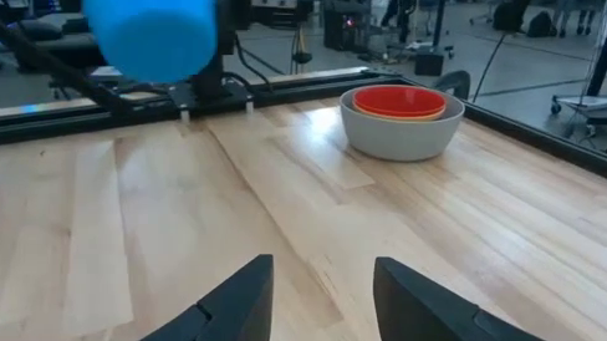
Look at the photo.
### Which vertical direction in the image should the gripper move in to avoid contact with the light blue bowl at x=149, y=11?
down

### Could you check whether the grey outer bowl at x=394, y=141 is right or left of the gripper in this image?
right

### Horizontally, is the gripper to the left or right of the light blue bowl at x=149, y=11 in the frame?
right

